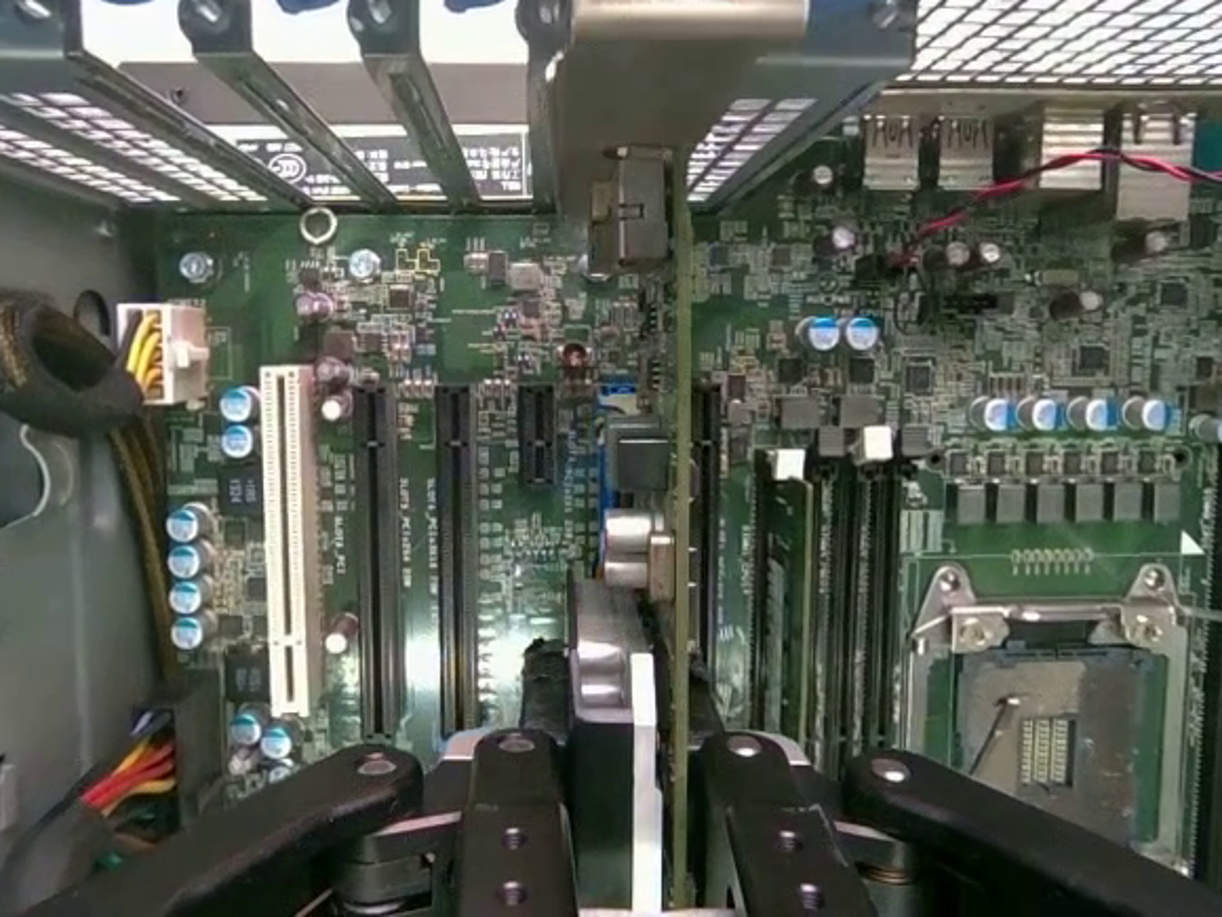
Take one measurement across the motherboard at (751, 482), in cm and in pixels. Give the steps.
Real size ≈ 27.5 cm
Endpoints: (168, 438), (1214, 517)
Apparent size = √((1214 − 168)² + (517 − 438)²) = 1049 px
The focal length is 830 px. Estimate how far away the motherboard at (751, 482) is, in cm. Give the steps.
Depth = focal length × real size ÷ apparent size = 830 × 27.5 ÷ 1049 = 21.8 cm
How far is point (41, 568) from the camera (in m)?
0.17
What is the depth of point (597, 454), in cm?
21.2
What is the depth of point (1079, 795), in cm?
22.1
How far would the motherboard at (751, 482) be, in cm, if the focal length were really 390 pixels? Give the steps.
Depth = focal length × real size ÷ apparent size = 390 × 27.5 ÷ 1049 = 10.2 cm
